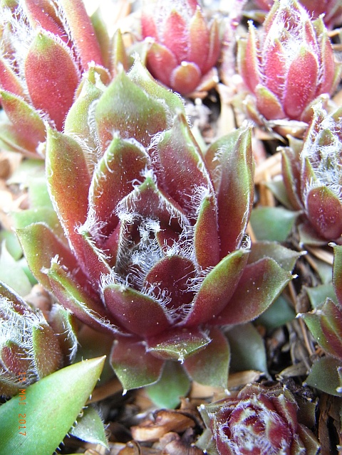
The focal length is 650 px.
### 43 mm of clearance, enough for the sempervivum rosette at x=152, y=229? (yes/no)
no

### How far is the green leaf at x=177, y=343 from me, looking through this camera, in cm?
11.9 cm

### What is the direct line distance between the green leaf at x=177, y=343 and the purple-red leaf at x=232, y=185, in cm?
3.1 cm

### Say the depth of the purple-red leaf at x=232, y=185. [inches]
4.9 in

